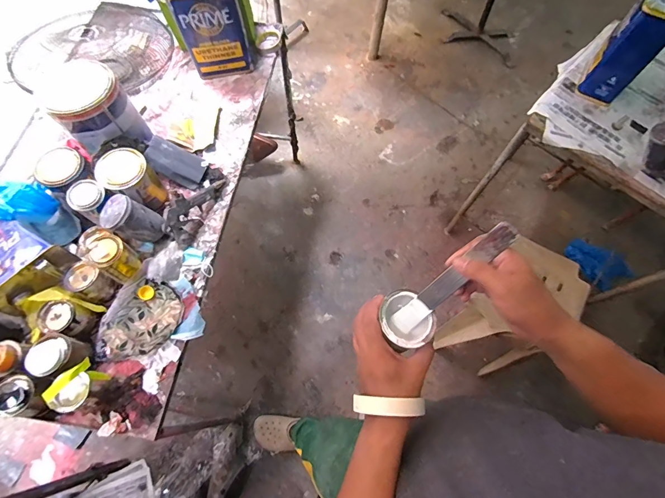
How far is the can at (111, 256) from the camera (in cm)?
73.2
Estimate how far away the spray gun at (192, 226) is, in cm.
83.5
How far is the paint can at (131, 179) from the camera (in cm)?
81.2
